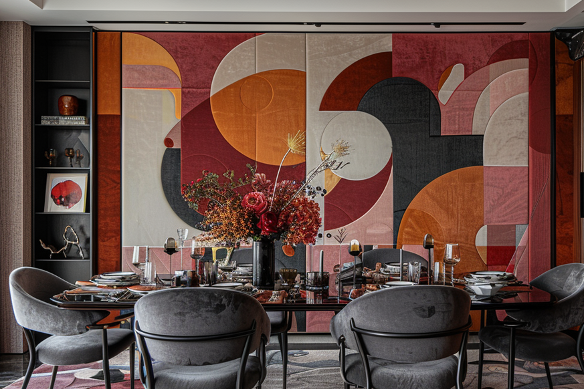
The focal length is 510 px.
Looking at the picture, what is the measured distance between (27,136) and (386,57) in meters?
3.22

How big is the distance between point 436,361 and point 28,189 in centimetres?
368

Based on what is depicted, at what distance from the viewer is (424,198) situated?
15.1 ft

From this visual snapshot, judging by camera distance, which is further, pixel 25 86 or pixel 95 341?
pixel 25 86

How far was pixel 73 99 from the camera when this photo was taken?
4.60 meters

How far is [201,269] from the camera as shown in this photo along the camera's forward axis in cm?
280

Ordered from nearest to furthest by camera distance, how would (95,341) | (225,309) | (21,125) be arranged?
(225,309), (95,341), (21,125)

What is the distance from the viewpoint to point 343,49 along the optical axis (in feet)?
15.3

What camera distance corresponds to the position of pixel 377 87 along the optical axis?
15.3 ft

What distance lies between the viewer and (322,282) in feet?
9.17

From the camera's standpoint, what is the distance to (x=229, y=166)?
4.69 metres

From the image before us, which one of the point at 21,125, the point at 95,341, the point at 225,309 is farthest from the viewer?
the point at 21,125

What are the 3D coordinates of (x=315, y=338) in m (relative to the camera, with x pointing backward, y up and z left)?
(-4.53, -1.31, -0.21)

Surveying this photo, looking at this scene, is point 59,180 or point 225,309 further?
point 59,180

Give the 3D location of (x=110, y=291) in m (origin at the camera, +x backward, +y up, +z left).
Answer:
(-2.68, -0.51, 0.94)

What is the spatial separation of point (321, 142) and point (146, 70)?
1712 millimetres

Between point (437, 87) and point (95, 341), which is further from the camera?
point (437, 87)

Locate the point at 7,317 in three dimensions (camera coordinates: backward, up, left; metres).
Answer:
(-4.24, -1.01, 2.33)

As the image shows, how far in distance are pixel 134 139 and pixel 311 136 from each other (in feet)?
5.27

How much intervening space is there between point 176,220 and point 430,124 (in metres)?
2.49

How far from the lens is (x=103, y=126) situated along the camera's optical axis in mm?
4689

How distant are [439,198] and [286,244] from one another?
213cm

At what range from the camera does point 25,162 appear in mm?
4410
